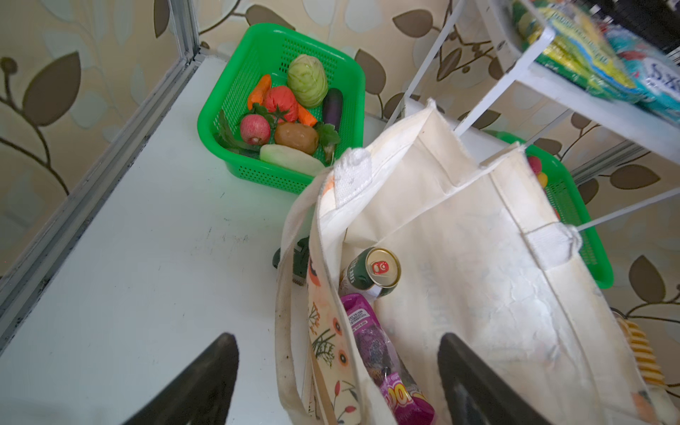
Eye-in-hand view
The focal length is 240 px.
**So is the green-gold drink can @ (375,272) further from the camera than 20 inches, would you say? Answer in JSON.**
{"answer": false}

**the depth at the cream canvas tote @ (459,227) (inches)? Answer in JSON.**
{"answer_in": 11.2}

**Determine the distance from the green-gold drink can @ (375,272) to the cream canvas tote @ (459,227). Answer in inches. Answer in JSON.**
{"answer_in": 4.6}

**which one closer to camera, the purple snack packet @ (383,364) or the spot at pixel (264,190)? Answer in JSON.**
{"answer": "purple snack packet @ (383,364)"}

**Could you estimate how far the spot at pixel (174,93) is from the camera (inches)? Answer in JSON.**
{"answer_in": 19.6}

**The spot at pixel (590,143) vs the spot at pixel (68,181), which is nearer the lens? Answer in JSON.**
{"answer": "spot at pixel (68,181)"}

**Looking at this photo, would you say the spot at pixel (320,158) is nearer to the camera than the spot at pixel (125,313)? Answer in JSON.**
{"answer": false}

